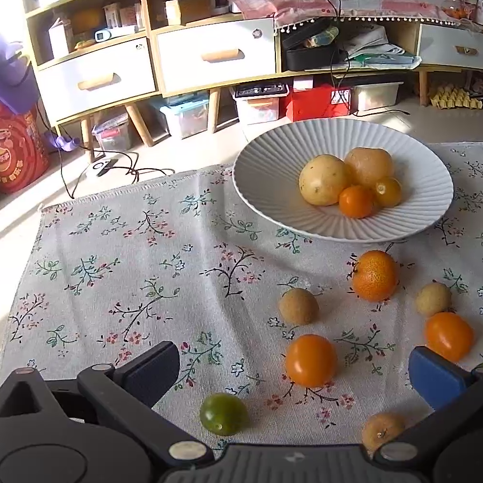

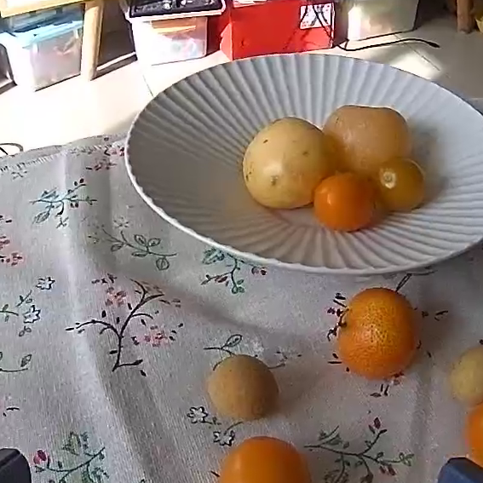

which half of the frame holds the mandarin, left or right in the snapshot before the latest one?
right
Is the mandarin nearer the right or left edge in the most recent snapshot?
right
